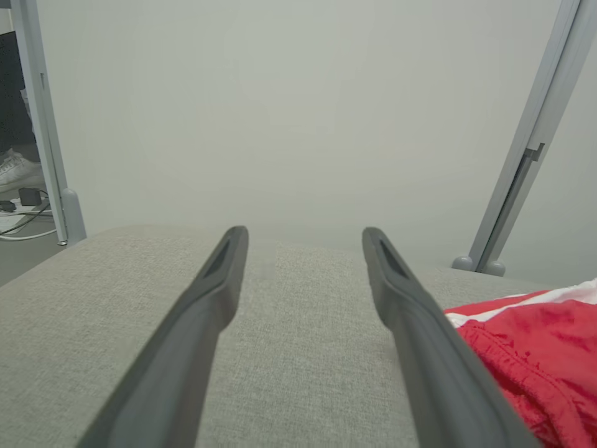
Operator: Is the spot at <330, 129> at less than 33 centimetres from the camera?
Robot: No
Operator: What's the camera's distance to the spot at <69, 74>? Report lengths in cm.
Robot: Approximately 65.1 centimetres
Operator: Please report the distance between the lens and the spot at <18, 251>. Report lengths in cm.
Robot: Approximately 95.2 centimetres
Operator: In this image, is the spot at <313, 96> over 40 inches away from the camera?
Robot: No
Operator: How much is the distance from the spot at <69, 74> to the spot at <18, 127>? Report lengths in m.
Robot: Approximately 1.069 metres
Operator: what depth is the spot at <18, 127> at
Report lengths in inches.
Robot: Approximately 54.2 inches
